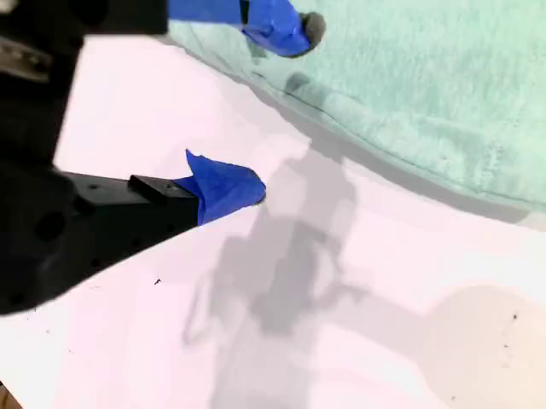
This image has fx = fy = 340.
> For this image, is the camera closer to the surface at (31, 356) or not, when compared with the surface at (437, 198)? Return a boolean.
false
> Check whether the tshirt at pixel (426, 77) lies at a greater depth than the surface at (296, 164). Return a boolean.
false
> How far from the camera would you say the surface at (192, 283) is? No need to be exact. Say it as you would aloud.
one hundred seventy-seven millimetres
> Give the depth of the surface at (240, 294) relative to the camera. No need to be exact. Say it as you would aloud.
one hundred sixty-four millimetres
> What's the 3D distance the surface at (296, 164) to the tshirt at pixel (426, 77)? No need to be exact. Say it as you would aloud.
sixty-two millimetres
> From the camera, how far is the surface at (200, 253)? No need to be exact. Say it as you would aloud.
one hundred seventy-seven millimetres
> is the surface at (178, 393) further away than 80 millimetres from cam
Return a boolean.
true
